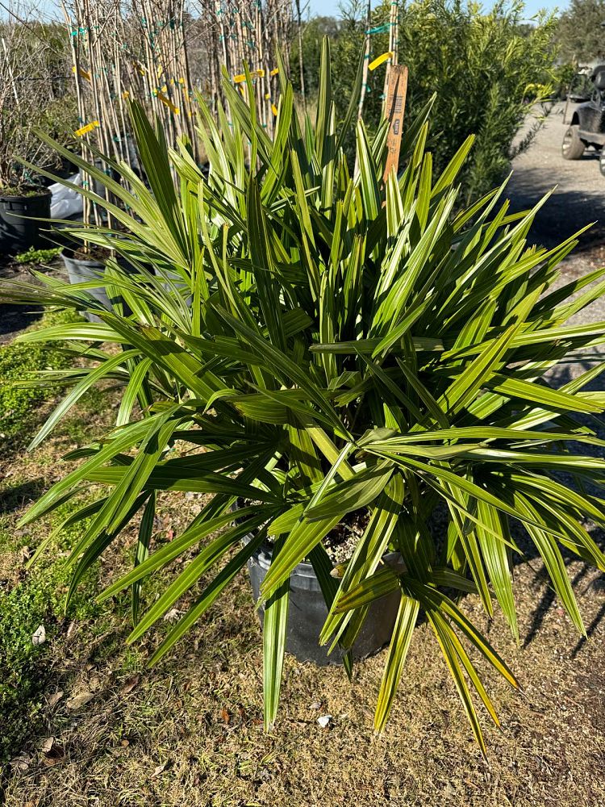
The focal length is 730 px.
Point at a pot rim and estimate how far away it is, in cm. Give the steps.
Pixel: (304, 565)
Edges: (252, 555), (398, 562)
Span in the image = sqrt((398 - 252)^2 + (562 - 555)^2) = 146 px
Actual span: about 36.4 cm
Depth = focal length * actual span / span in the image = 730 * 36.4 / 146 = 182.0 cm
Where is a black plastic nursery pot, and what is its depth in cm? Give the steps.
Pixel: (317, 613)
Edges: (251, 583), (390, 639)
Span in the image = sqrt((390 - 251)^2 + (639 - 583)^2) = 150 px
Actual span: about 40.2 cm
Depth = focal length * actual span / span in the image = 730 * 40.2 / 150 = 195.6 cm
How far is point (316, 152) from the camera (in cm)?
224.2
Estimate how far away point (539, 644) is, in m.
2.134
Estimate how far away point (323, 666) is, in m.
2.065
